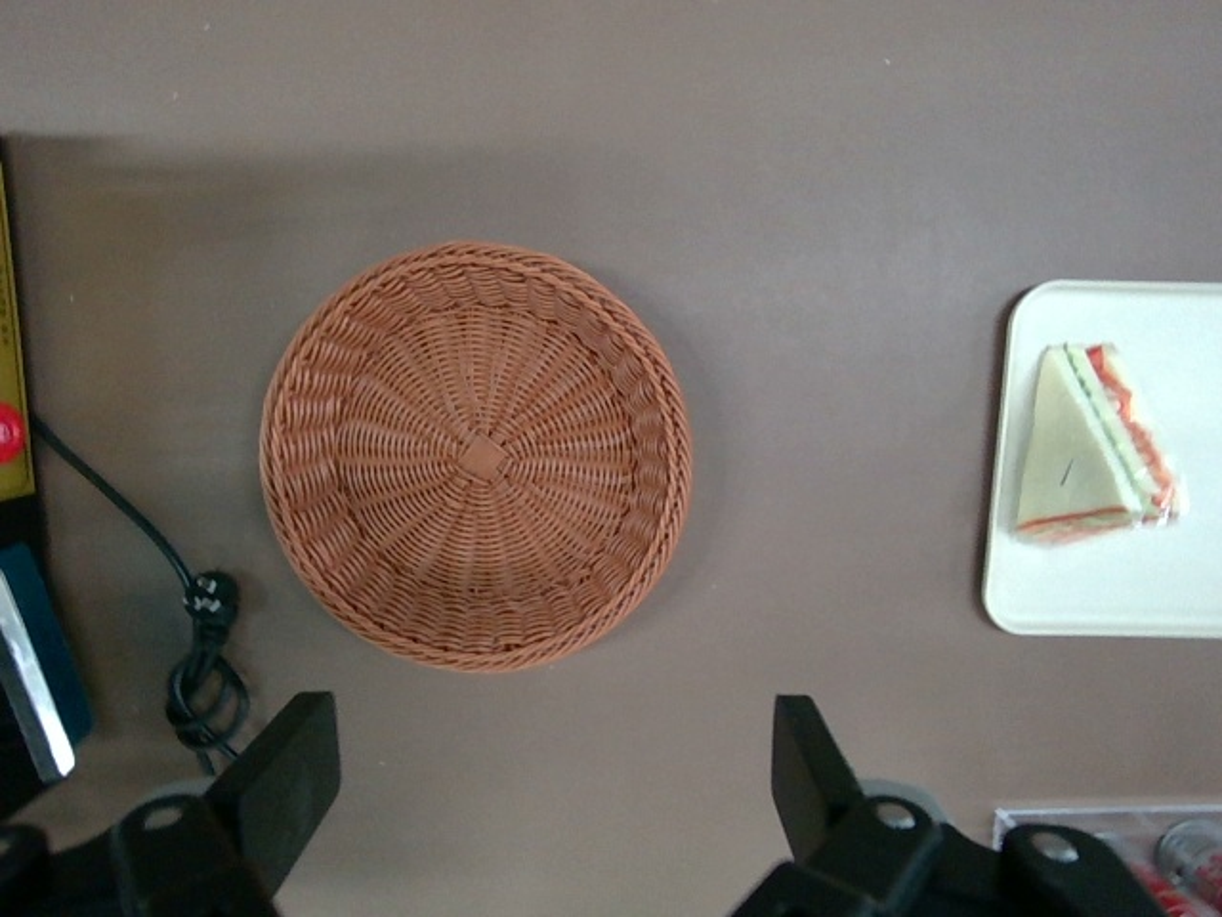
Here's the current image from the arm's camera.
The estimated width of the basket is 291 mm.
